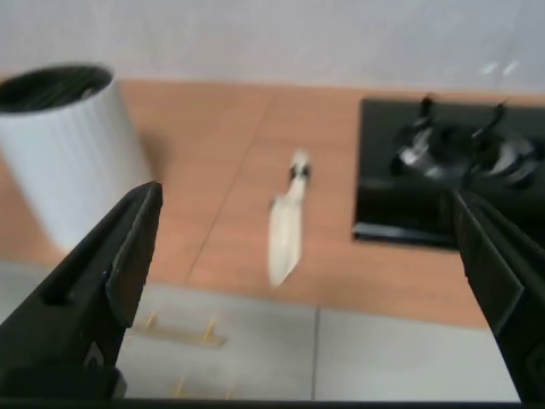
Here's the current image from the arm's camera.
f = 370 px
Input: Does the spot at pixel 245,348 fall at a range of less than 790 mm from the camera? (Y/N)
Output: Y.
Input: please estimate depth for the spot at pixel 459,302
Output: About 40.3 cm.
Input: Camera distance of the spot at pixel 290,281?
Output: About 43.4 cm.
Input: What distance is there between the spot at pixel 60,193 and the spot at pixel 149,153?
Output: About 25.1 cm.
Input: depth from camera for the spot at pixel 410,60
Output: About 78.4 cm.
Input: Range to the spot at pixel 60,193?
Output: About 41.4 cm.
